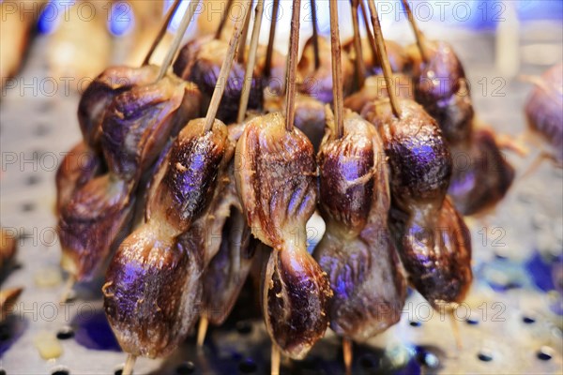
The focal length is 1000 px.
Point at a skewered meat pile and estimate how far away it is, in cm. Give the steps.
Position in the image: (159, 254)
Edge pixels: (133, 353), (203, 119)
Span in the image = √((203 - 133)² + (353 - 119)²) = 244 px
True span ≈ 8.2 cm
Depth = focal length · true span / span in the image = 1000 · 8.2 / 244 = 33.6 cm
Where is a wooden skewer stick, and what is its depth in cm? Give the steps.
Position in the image: (223, 76)
Edge pixels: (206, 130), (239, 20)
Span in the image = √((239 - 206)² + (130 - 20)²) = 115 px
True span ≈ 3.9 cm
Depth = focal length · true span / span in the image = 1000 · 3.9 / 115 = 33.9 cm
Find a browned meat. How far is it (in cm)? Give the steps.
Position in the image: (284, 229)
Edge pixels: (267, 114), (303, 356)
Span in the image = √((303 - 267)² + (356 - 114)²) = 245 px
True span ≈ 8.0 cm
Depth = focal length · true span / span in the image = 1000 · 8.0 / 245 = 32.7 cm
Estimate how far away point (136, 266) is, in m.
0.331
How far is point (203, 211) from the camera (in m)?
0.338
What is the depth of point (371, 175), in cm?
33.6
